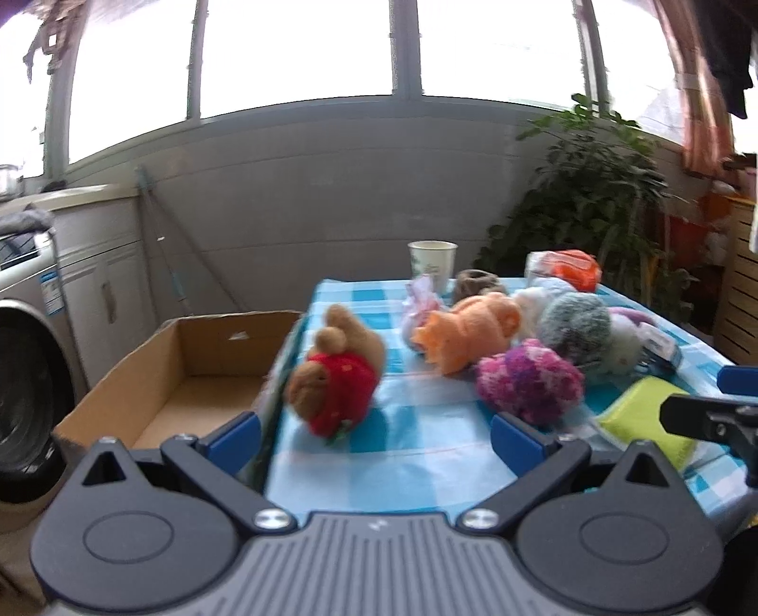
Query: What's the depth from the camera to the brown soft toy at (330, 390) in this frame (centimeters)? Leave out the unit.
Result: 24.6
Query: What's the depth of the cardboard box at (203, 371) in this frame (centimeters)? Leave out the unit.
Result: 51.7
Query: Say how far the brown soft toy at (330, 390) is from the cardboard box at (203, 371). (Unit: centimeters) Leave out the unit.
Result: 36.5
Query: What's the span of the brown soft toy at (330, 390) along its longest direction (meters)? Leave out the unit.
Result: 0.090
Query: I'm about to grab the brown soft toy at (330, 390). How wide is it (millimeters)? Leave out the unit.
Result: 55
